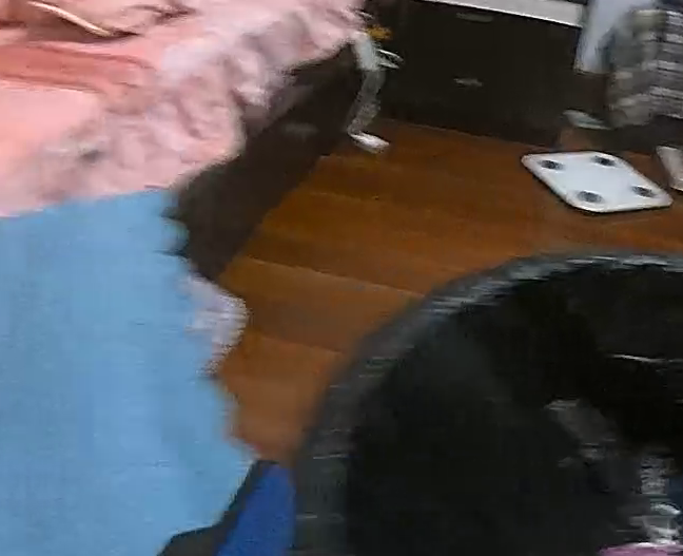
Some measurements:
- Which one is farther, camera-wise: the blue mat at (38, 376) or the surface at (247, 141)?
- the surface at (247, 141)
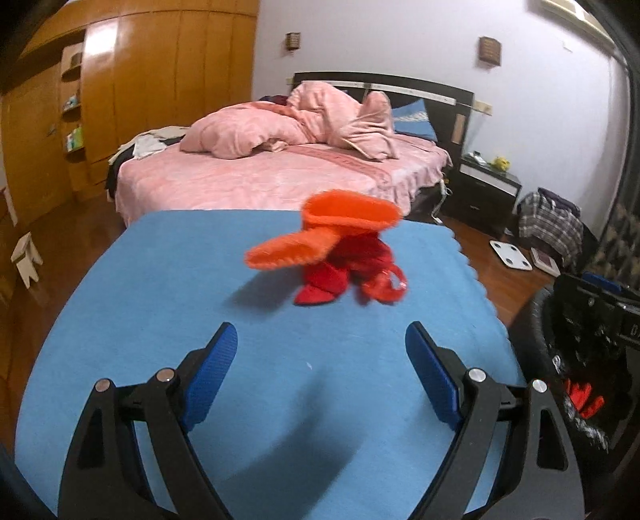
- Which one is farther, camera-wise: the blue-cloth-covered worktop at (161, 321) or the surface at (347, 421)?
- the blue-cloth-covered worktop at (161, 321)
